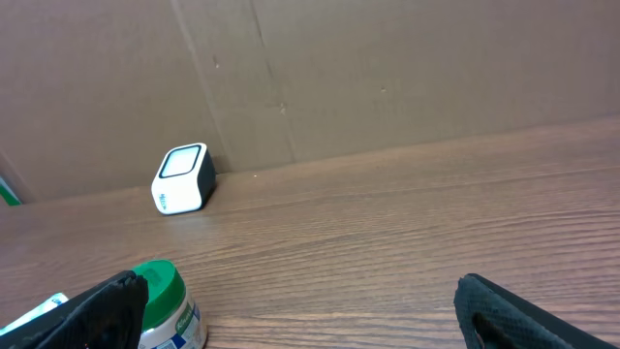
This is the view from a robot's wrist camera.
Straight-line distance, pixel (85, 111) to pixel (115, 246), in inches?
approx 14.2 in
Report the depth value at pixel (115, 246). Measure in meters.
Roughly 0.519 m.
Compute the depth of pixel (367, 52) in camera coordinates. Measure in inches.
I'd estimate 21.3 in.
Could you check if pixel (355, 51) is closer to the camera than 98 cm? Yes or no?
yes
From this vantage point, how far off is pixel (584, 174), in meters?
That's 0.407 m.
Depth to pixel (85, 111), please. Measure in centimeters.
Approximately 69.6 cm.
